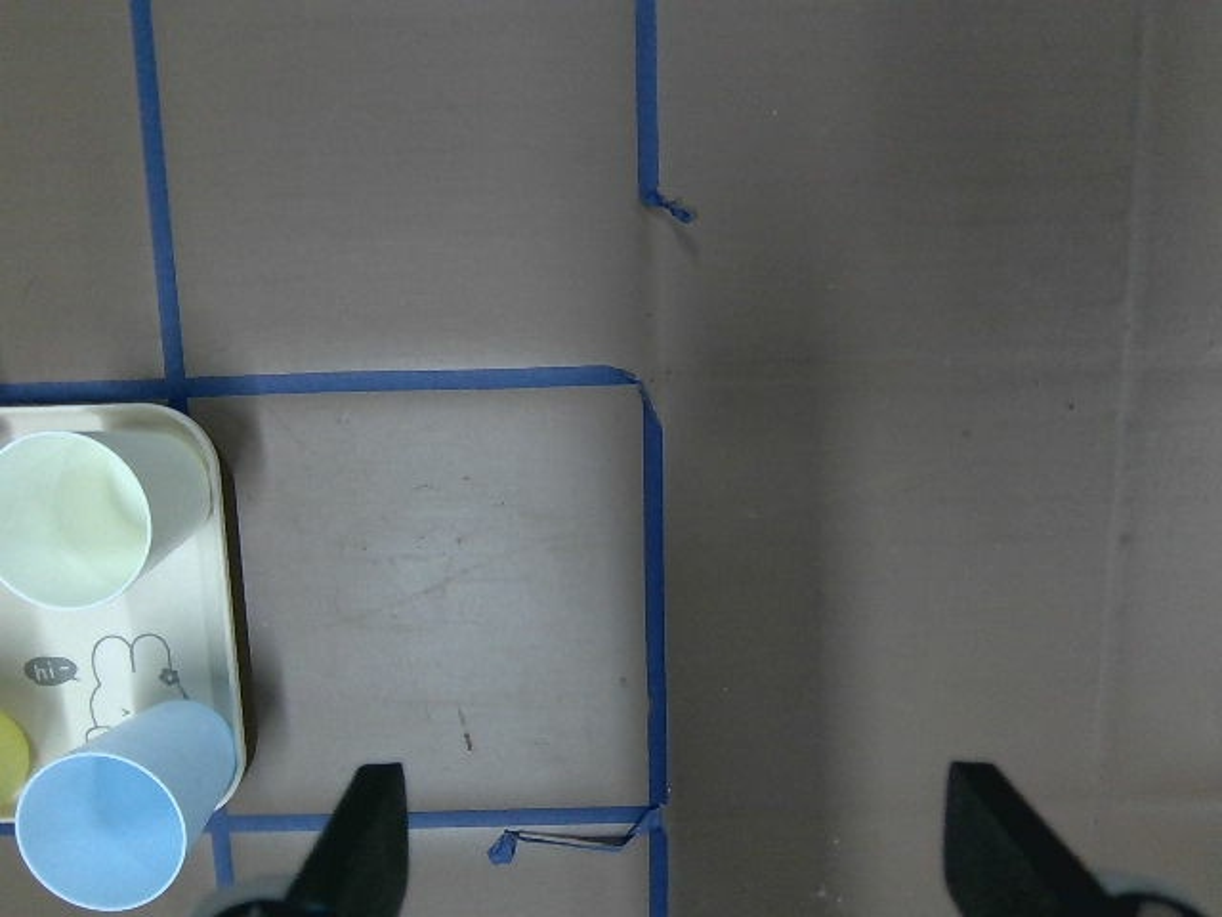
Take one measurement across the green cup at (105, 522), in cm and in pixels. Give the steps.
Real size ≈ 7.6 cm
Edge pixels: (105, 432), (105, 602)
Size in pixels = 602 - 432 = 170 px
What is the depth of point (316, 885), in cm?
11.0
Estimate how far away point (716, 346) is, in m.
0.446
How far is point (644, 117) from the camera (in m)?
0.429
